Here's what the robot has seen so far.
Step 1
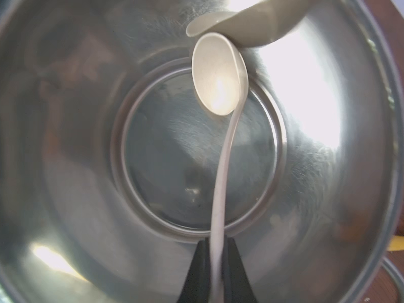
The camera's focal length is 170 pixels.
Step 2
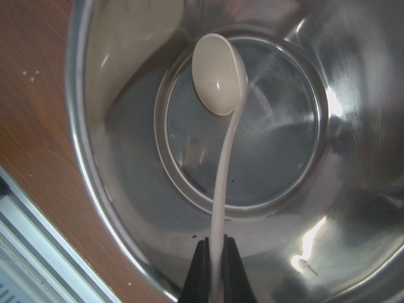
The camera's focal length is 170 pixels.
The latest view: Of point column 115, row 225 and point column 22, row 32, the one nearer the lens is point column 115, row 225.
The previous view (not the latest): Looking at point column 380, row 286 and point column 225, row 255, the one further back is point column 380, row 286.
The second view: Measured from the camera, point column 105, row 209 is 3 inches away.
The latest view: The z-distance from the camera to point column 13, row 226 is 10 inches.
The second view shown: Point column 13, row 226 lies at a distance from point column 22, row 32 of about 10 inches.
